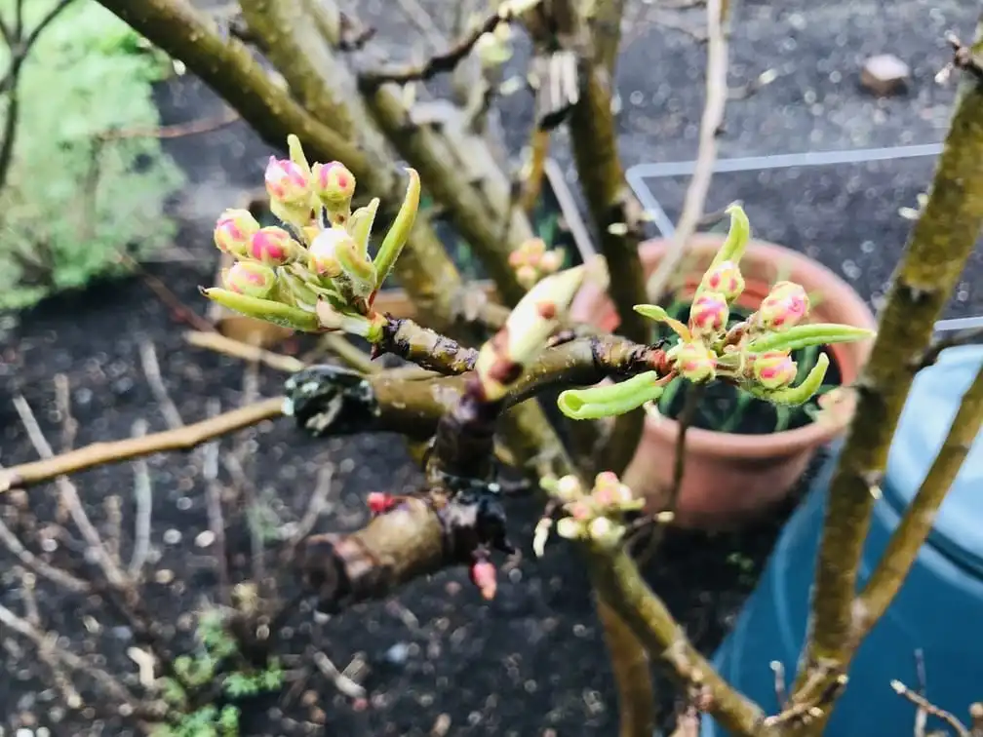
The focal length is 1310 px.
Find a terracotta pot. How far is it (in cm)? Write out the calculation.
Pixel: (723, 455)
Edge pixels: (699, 525), (778, 246)
Apparent size = sqrt((778 - 699)**2 + (525 - 246)**2) = 290 px
True size ~ 27.0 cm
Distance from the camera = focal length * true size / apparent size = 1310 * 27.0 / 290 = 122.0 cm
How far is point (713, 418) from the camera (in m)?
1.295
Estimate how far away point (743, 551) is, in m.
1.261
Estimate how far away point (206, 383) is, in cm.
146.8
